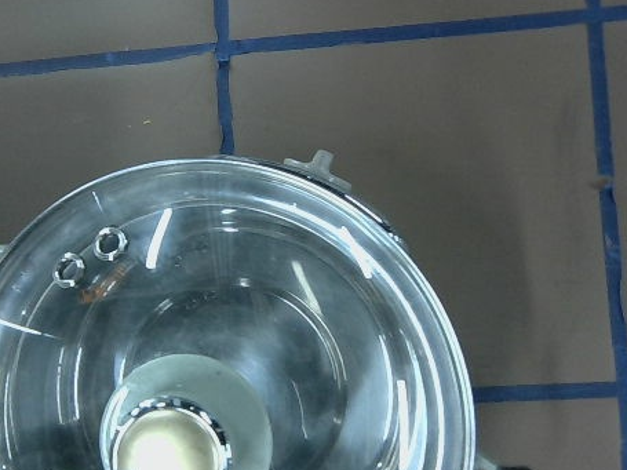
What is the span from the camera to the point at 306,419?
365 millimetres

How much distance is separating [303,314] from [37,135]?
8.94 inches

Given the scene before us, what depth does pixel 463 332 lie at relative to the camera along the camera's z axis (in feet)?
1.36

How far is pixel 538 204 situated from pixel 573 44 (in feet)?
0.35

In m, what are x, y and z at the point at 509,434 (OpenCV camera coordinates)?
(0.124, 0.127, 0.409)

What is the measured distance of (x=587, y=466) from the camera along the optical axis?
0.41 m

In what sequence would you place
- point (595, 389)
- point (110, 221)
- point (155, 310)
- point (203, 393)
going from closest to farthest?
point (203, 393) → point (110, 221) → point (155, 310) → point (595, 389)

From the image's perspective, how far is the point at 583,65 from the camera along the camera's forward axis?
423 mm

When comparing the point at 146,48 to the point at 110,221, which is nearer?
the point at 110,221

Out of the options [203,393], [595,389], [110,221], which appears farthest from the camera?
[595,389]

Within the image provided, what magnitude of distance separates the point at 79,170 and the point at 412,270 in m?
0.25

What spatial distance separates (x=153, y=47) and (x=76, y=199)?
0.588 ft

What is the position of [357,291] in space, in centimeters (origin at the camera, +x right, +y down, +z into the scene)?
(2.3, 2.9, 33.2)

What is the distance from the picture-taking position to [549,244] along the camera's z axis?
1.367 feet

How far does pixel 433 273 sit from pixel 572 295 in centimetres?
8.8

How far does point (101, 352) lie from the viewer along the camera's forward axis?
13.69 inches

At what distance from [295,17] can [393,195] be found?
136 millimetres

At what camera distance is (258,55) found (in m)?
0.43

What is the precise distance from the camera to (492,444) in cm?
40.9

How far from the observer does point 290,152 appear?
42.5cm

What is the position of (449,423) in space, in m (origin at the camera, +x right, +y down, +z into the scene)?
(0.062, 0.086, 0.293)

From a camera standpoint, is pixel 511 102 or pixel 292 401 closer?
pixel 292 401

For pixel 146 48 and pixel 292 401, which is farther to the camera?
pixel 146 48
